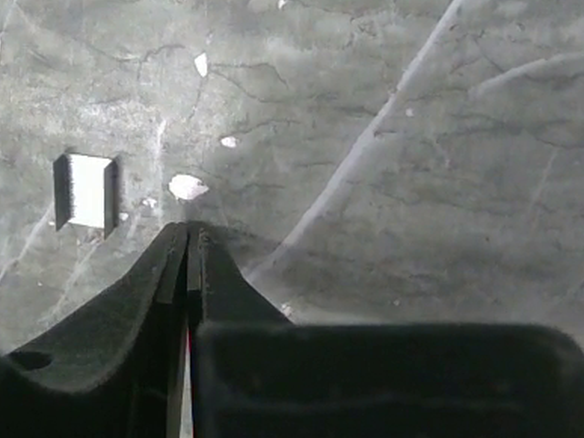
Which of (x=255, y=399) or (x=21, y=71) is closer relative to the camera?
(x=255, y=399)

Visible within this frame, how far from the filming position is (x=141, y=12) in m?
0.130

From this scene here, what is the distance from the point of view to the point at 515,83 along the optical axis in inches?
5.03

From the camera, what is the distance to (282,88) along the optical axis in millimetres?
134

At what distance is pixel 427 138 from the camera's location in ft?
0.443

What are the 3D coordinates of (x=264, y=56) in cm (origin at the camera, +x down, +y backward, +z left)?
(-3.3, -13.1, 0.6)

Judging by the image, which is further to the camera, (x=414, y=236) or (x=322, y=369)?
(x=414, y=236)

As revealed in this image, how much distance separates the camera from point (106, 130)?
143 mm

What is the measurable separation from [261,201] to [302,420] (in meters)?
0.115

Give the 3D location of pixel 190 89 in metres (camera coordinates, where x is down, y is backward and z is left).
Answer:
(-0.027, -0.136, 0.022)

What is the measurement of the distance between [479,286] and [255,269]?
0.162ft

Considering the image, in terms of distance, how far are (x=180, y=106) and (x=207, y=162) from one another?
14 millimetres

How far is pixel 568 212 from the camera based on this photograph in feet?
0.455

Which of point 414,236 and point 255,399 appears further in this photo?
point 414,236

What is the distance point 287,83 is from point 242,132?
1.5cm

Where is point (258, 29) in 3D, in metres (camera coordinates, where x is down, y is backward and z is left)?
(-0.038, -0.129, 0.007)

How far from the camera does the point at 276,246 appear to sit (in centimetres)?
15.2

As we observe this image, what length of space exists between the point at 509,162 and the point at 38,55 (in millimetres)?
102

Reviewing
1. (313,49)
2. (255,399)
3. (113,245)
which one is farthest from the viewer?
(113,245)

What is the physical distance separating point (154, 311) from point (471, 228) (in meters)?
0.076

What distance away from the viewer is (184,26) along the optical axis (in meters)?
0.130

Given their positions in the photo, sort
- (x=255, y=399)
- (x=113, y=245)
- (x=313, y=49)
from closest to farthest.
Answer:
(x=255, y=399), (x=313, y=49), (x=113, y=245)

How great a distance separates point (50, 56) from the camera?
137mm
